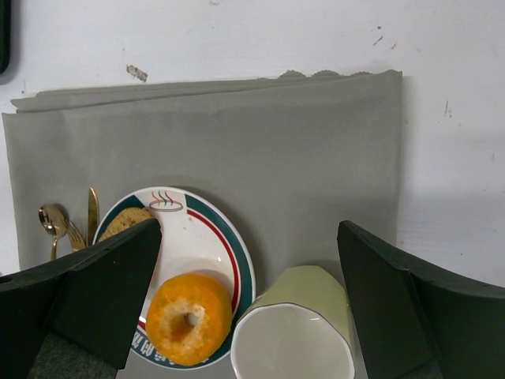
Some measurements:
What depth would a depth sensor at the camera report for the plate at (200, 241)? 0.332 m
can u tell if the cup at (292, 335) is left or right of gripper right
Work out how far left or right the plate at (200, 241) is from the claw. 0.058 m to the left
